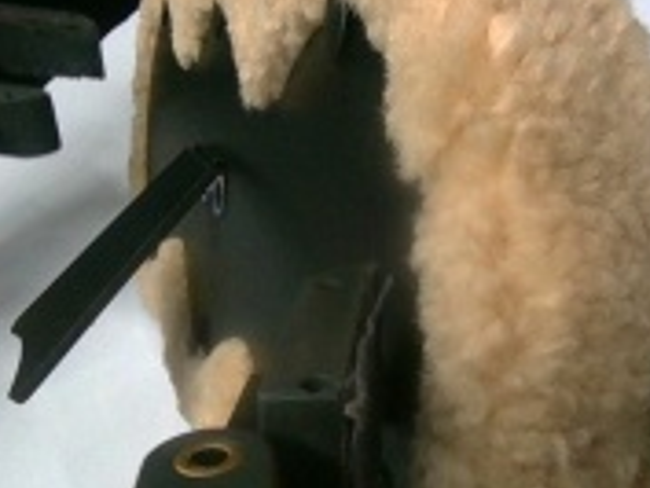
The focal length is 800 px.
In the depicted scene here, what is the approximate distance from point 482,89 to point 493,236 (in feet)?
0.05

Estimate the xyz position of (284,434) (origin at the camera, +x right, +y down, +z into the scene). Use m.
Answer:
(-0.004, 0.018, 0.076)

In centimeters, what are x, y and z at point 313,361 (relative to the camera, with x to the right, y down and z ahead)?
(-0.1, 1.2, 8.2)

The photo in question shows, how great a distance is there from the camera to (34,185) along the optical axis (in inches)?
17.53

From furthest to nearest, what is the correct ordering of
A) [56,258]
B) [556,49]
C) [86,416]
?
[56,258]
[86,416]
[556,49]

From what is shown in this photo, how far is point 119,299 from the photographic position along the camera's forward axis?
0.34 meters

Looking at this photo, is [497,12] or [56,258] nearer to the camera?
[497,12]

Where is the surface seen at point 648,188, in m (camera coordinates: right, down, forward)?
(0.035, -0.006, 0.083)

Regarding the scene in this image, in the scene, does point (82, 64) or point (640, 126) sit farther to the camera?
point (82, 64)

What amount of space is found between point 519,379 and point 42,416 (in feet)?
0.87

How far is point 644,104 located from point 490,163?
0.059 feet

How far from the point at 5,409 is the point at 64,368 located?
0.03m

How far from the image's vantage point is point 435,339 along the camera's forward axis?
0.09 meters

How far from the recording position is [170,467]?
0.07 m

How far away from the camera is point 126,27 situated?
0.54 metres

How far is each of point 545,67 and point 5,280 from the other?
0.36 m

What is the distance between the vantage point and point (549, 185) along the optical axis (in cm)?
8.1

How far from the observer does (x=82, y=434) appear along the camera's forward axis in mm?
292

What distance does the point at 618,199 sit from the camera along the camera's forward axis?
0.266 feet

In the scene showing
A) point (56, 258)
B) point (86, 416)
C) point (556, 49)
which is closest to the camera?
point (556, 49)

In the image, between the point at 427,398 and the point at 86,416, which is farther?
the point at 86,416

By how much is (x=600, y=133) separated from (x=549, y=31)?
1.2 centimetres

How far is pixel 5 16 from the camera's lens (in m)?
0.33
